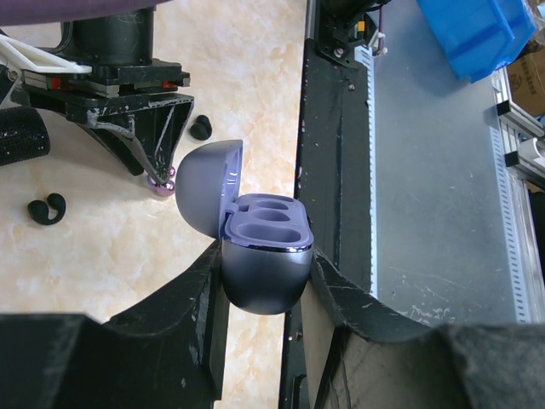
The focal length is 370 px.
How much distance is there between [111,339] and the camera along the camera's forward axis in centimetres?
3.8

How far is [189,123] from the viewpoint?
377mm

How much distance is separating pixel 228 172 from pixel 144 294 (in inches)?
9.42

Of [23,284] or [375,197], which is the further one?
[375,197]

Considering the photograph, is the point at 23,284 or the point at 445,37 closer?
the point at 23,284

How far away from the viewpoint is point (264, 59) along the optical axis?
46.2 centimetres

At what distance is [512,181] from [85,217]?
2.586 feet

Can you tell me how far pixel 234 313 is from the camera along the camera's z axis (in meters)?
0.352

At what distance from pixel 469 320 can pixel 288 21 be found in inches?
19.90

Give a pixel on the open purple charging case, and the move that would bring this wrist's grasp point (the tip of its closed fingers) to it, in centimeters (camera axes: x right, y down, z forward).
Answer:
(265,250), offset (0.2, -0.7, -5.0)

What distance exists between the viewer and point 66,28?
218mm

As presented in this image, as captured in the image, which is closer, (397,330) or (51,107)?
(397,330)

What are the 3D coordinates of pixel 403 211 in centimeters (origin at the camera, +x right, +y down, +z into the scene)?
(18.6, 1.0, 52.9)

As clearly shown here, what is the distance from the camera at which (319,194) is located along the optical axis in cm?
45.1

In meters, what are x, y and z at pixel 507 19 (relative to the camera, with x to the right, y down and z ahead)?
(0.472, -0.372, 0.741)

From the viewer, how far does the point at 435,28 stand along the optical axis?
28.39 inches

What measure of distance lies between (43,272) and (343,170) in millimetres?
351

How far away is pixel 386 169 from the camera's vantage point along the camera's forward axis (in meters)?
0.533
